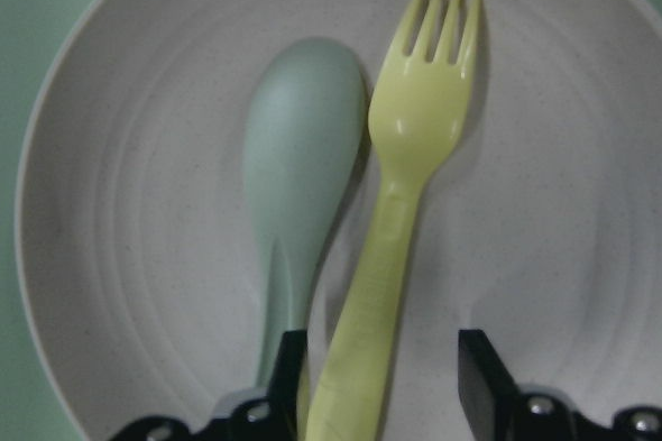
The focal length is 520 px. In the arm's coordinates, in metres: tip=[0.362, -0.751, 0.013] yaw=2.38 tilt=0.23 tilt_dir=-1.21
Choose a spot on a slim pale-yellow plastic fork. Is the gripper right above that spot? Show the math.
Slim pale-yellow plastic fork: at (422, 93)
Spot straight below the gripper: (381, 361)
Error right in the picture ≈ 0.015 m
Error up in the picture ≈ 0.080 m
Picture right, in the arm's axes = (cos(yaw), sin(yaw)) = (cos(2.38), sin(2.38)) = (-0.724, 0.690)
Picture up, in the arm's axes = (-sin(yaw), cos(yaw)) = (-0.690, -0.724)
Move = error right · picture right + error up · picture up = 0.015 · (-0.724, 0.690) + 0.080 · (-0.690, -0.724) = (-0.066, -0.048) m
Goal = tip + move = (0.362, -0.751) + (-0.066, -0.048) = (0.296, -0.799) m
Distance to move = √((-0.066)² + (-0.048)²) = 0.082 m
Lined up (within 0.02 m)? 0.082 ≥ 0.02, so no
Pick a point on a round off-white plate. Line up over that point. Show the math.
Round off-white plate: at (557, 244)
Spot straight below the gripper: (381, 361)
Error right in the picture ≈ 0.052 m
Error up in the picture ≈ 0.037 m
Picture right, in the arm's axes = (cos(yaw), sin(yaw)) = (cos(2.38), sin(2.38)) = (-0.724, 0.690)
Picture up, in the arm's axes = (-sin(yaw), cos(yaw)) = (-0.690, -0.724)
Move = error right · picture right + error up · picture up = 0.052 · (-0.724, 0.690) + 0.037 · (-0.690, -0.724) = (-0.063, 0.009) m
Goal = tip + move = (0.362, -0.751) + (-0.063, 0.009) = (0.299, -0.742) m
Distance to move = √((-0.063)² + 0.009²) = 0.064 m
Lined up before moving (within 0.02 m)? 0.064 ≥ 0.02, so no
